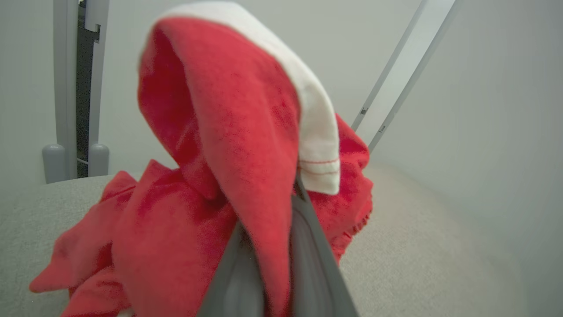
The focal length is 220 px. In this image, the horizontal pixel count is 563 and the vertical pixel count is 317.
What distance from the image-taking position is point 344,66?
84.4 cm

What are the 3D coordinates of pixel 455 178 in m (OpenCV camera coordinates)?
(0.679, 0.082, 0.810)

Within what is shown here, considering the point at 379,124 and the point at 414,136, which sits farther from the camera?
the point at 379,124

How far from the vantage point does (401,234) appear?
39.3 cm

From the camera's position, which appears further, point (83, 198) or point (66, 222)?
point (83, 198)

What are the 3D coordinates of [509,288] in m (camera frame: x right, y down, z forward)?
(0.457, 0.259, 0.393)

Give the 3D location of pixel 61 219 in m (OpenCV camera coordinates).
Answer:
(-0.225, 0.064, 0.212)

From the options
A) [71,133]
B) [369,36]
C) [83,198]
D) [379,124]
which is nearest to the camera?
[83,198]

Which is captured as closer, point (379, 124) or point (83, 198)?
point (83, 198)

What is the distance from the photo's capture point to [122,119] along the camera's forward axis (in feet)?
1.617

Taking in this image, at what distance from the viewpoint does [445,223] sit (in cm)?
51.8

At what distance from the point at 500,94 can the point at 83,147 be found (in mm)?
1251

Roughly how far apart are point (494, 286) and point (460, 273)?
92 millimetres

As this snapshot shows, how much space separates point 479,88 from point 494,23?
0.793 feet

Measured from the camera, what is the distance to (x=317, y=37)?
0.684 m

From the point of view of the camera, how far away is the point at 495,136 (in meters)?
0.707

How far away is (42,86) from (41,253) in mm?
373

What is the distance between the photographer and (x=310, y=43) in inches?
26.75

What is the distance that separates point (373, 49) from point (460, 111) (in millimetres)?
421

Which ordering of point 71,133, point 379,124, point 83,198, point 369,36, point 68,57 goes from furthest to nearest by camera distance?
1. point 379,124
2. point 369,36
3. point 71,133
4. point 68,57
5. point 83,198

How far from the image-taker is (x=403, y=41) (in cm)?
96.6

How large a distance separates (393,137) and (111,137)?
3.716 ft

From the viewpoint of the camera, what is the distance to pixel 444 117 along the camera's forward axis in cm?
86.8
